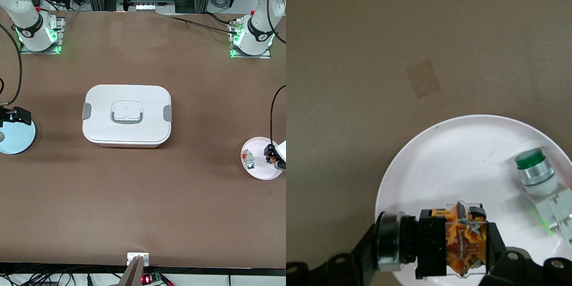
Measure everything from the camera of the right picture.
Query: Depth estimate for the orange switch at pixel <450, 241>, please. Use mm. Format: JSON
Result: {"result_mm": 131}
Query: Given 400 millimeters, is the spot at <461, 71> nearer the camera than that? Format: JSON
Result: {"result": true}
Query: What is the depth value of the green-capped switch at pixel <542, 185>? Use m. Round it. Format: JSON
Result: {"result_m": 0.17}
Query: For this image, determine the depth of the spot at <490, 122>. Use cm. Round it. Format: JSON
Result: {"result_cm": 20}
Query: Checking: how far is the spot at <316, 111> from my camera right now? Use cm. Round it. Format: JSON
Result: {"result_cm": 22}
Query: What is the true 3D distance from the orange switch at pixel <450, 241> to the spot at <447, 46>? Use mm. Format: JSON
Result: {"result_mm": 161}
